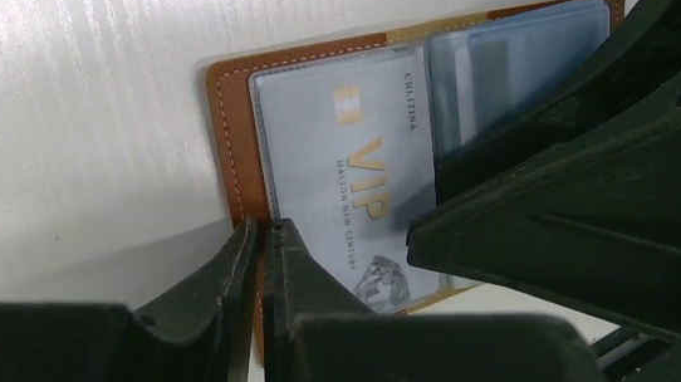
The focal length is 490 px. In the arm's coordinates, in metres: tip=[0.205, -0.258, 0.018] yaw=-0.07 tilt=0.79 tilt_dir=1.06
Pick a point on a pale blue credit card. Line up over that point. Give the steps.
Pale blue credit card: at (343, 130)
Where the gripper would land: (262, 227)
Error right in the picture ≈ 0.025 m
Error up in the picture ≈ 0.030 m
Picture right, in the arm's axes = (cos(yaw), sin(yaw)) = (cos(-0.07), sin(-0.07)) = (0.998, -0.070)
Picture up, in the arm's axes = (-sin(yaw), cos(yaw)) = (0.070, 0.998)
Move = error right * picture right + error up * picture up = 0.025 * (0.998, -0.070) + 0.030 * (0.070, 0.998) = (0.027, 0.028) m
New position = tip + move = (0.205, -0.258) + (0.027, 0.028) = (0.232, -0.230) m
Distance to move = sqrt(0.027^2 + 0.028^2) = 0.039 m
Already lined up (within 0.02 m)? 0.039 >= 0.02, so no
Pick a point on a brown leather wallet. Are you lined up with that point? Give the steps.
Brown leather wallet: at (226, 77)
Where the gripper would land: (262, 227)
Error right in the picture ≈ -0.010 m
Error up in the picture ≈ 0.045 m
Picture right, in the arm's axes = (cos(yaw), sin(yaw)) = (cos(-0.07), sin(-0.07)) = (0.998, -0.070)
Picture up, in the arm's axes = (-sin(yaw), cos(yaw)) = (0.070, 0.998)
Move = error right * picture right + error up * picture up = -0.010 * (0.998, -0.070) + 0.045 * (0.070, 0.998) = (-0.007, 0.046) m
New position = tip + move = (0.205, -0.258) + (-0.007, 0.046) = (0.198, -0.212) m
Distance to move = sqrt((-0.007)^2 + 0.046^2) = 0.047 m
Lined up (within 0.02 m)? 0.047 >= 0.02, so no
